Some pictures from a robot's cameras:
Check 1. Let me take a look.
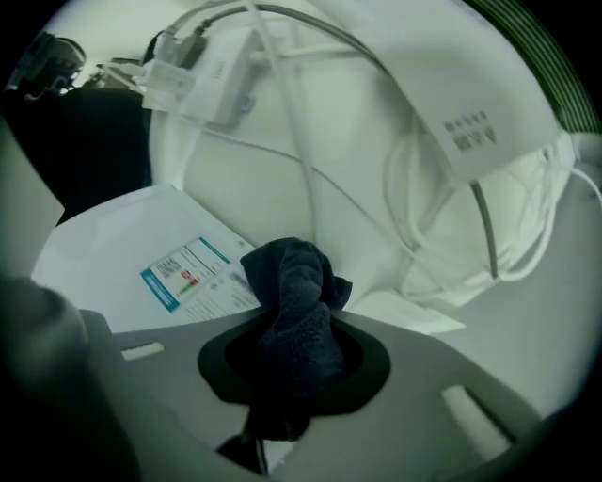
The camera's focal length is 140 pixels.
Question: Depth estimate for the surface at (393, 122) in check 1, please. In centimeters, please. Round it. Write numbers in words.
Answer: Seven centimetres

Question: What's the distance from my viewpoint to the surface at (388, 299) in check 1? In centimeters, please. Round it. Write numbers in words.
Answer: Thirteen centimetres

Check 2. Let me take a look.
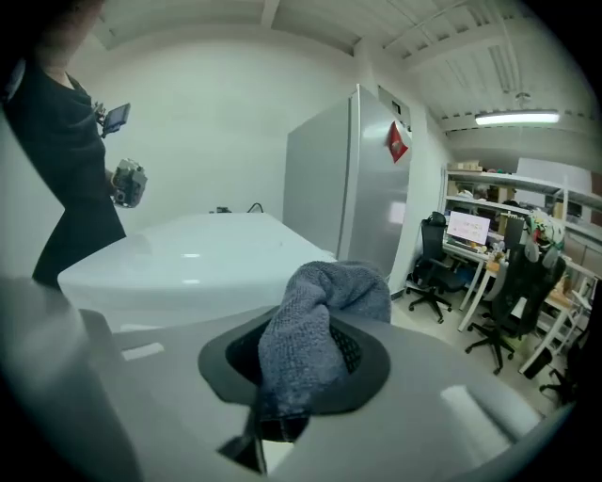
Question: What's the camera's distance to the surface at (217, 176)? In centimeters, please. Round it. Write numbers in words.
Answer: Eighty centimetres

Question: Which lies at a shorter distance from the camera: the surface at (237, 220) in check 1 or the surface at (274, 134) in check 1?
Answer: The surface at (274, 134) in check 1

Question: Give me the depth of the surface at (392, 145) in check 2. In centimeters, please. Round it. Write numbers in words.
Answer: Forty-six centimetres

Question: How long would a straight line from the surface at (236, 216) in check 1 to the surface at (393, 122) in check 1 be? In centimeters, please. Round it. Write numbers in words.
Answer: Eighteen centimetres

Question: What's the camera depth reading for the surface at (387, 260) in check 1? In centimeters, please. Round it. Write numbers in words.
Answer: Twelve centimetres

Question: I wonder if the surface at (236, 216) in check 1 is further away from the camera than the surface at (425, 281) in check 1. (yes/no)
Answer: Yes

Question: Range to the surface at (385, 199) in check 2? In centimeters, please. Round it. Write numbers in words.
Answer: Fifty-three centimetres

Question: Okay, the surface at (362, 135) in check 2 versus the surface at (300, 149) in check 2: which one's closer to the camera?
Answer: The surface at (362, 135) in check 2

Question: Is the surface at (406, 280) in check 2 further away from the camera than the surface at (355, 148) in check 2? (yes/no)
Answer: Yes

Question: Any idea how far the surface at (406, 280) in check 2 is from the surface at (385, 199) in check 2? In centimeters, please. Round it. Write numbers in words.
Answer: One hundred seventy-four centimetres

